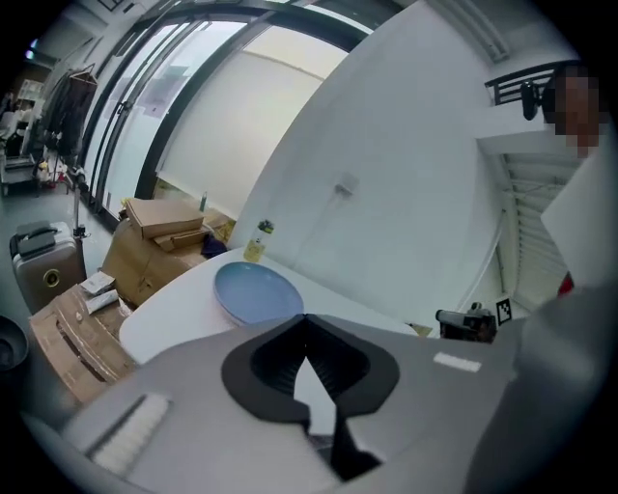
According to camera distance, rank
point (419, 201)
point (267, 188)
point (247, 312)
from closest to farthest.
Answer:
1. point (247, 312)
2. point (267, 188)
3. point (419, 201)

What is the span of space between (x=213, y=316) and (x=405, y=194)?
3.137ft

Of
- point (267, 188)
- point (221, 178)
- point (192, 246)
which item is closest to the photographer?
point (192, 246)

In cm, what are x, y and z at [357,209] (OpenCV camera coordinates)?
(25.4, -17.4, 69.0)

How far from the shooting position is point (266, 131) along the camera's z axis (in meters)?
0.78

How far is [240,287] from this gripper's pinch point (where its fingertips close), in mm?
343

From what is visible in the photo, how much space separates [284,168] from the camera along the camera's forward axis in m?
0.59

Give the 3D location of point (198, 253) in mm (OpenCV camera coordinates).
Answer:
(-406, 32, 477)

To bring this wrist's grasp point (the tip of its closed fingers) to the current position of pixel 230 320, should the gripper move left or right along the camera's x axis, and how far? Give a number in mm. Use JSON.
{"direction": "left", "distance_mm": 175}

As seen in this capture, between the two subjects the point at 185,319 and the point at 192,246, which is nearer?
the point at 185,319

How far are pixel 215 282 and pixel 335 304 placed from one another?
48.6 cm

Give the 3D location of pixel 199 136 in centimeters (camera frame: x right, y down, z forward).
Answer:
(-73.6, -74.8, 73.1)

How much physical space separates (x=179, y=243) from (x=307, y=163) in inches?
23.81

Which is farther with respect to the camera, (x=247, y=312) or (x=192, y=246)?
(x=192, y=246)

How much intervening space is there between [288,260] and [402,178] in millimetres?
747

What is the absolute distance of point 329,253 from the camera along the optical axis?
737mm

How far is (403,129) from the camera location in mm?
580

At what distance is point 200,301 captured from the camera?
272 millimetres

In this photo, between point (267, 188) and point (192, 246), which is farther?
point (267, 188)

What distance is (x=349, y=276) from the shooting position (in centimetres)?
78.8

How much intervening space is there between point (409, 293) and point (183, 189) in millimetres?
1784

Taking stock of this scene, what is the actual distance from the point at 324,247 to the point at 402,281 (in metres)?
0.61

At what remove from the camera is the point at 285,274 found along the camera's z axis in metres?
0.63

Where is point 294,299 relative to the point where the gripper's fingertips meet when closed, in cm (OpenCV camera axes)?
(-4.6, 11.3, 31.6)

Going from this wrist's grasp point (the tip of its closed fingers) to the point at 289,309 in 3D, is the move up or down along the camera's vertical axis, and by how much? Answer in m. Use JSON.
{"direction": "down", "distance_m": 0.132}

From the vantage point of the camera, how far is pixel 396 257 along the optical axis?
79.6 cm

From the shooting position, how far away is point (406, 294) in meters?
0.91
